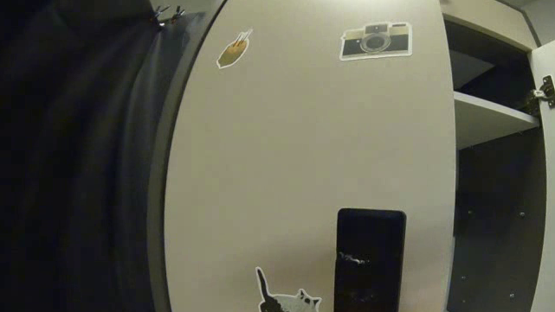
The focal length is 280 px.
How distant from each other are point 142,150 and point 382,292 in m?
0.733

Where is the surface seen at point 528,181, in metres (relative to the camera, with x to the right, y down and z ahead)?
(0.361, 0.018, 0.283)

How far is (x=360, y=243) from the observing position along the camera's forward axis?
100 millimetres

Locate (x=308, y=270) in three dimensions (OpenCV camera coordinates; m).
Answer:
(0.016, 0.077, 0.151)

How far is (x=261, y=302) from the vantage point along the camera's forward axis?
16.4 cm

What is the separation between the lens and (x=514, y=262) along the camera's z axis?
0.899ft

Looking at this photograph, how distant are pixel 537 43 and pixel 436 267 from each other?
482mm

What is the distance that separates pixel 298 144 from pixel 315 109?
30 millimetres

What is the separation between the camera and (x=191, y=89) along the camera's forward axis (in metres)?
0.262

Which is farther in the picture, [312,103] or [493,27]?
[493,27]

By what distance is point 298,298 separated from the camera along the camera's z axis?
0.489 ft

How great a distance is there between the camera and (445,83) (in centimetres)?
14.5

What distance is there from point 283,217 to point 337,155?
5.5 cm

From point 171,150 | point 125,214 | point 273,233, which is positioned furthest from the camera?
point 125,214

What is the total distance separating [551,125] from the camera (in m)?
0.240

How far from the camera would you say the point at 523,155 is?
302 mm

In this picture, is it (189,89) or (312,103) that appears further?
(189,89)

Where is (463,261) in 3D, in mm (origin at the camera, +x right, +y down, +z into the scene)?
(368, 230, 423)

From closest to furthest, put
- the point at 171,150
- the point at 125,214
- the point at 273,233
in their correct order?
1. the point at 273,233
2. the point at 171,150
3. the point at 125,214

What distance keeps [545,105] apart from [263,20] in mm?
384

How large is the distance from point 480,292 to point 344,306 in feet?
1.511

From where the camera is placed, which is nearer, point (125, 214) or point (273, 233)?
point (273, 233)

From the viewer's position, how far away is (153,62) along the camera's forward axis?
76.6cm
